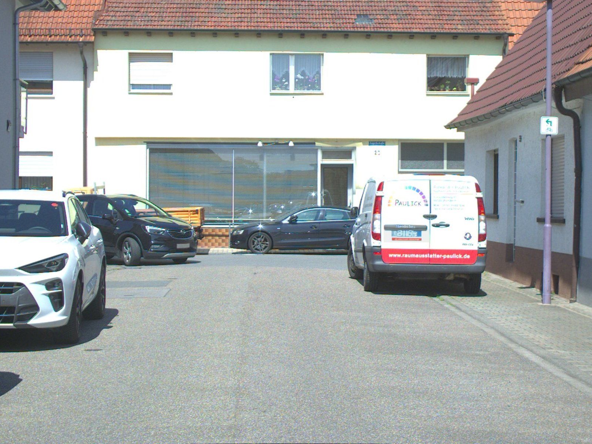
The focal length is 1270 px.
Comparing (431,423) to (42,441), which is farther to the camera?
(431,423)

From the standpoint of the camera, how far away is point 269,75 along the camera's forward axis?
38133 mm

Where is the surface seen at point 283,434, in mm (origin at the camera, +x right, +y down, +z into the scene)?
(-79, 1339, 8061)

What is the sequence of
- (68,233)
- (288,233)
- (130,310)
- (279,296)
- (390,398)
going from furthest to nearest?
1. (288,233)
2. (279,296)
3. (130,310)
4. (68,233)
5. (390,398)

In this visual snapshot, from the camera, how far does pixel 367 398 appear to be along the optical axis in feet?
31.7

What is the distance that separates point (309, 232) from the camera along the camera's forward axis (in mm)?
35446

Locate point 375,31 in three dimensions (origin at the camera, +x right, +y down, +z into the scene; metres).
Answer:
(2.36, -5.64, 37.80)

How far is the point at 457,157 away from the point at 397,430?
30.9m

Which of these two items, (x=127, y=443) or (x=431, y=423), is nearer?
(x=127, y=443)

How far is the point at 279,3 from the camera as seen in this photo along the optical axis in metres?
39.6

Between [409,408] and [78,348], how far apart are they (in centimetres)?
463

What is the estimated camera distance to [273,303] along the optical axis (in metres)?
18.0

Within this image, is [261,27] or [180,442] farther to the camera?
[261,27]

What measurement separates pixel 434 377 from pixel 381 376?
454 millimetres

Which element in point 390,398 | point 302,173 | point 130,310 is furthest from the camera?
point 302,173

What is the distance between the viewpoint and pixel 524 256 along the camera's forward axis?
78.0ft

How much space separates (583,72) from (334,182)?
2088cm

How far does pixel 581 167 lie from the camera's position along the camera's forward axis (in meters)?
19.1

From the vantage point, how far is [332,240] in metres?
35.5

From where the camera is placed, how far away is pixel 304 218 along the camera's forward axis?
1391 inches

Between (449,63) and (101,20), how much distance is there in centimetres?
1067

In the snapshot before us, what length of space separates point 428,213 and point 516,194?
502 cm

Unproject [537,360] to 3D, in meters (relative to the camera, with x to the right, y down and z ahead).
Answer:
(2.37, 1.35, 12.43)
